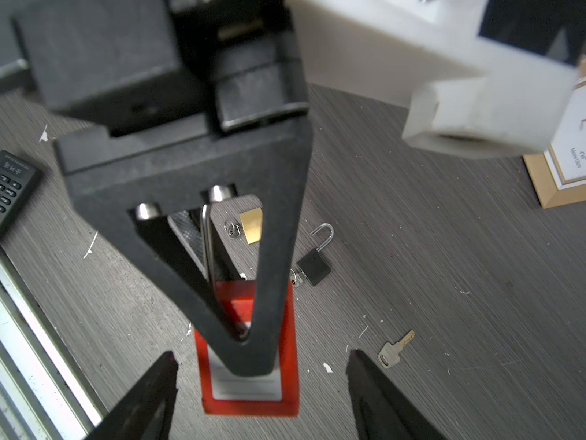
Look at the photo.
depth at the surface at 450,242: 33 cm
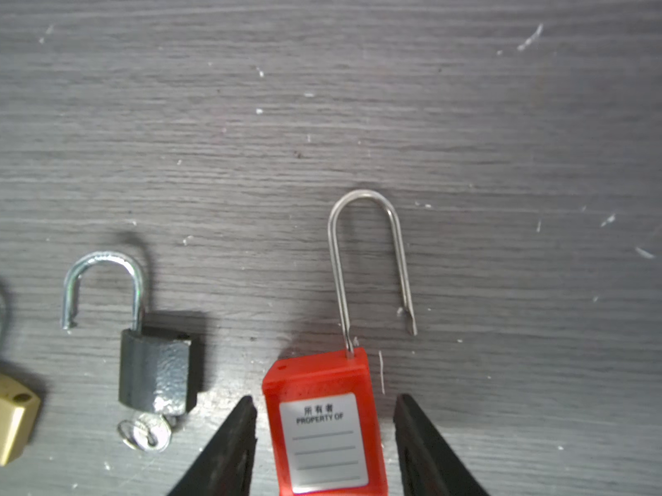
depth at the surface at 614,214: 11 cm
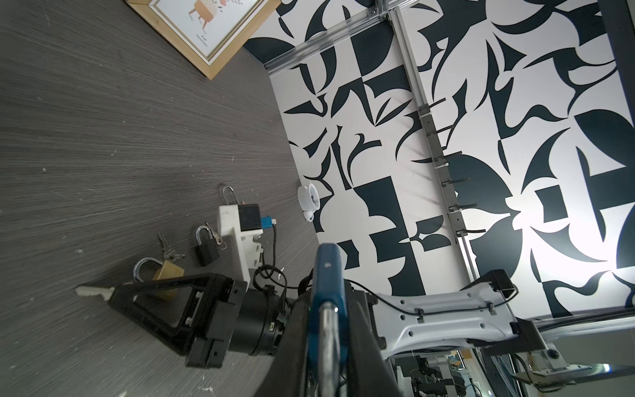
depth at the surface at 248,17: 40 cm
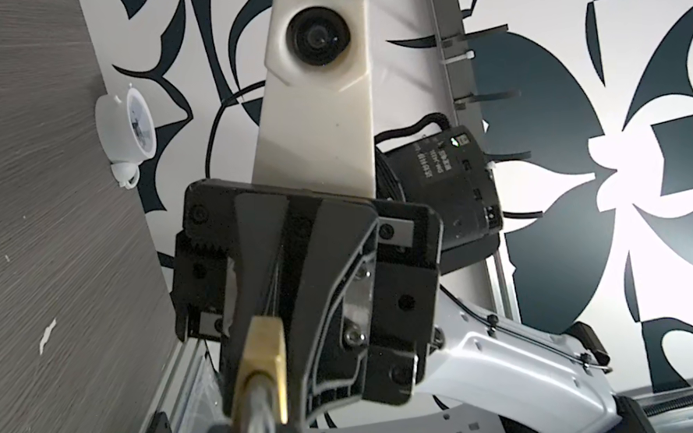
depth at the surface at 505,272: 78 cm
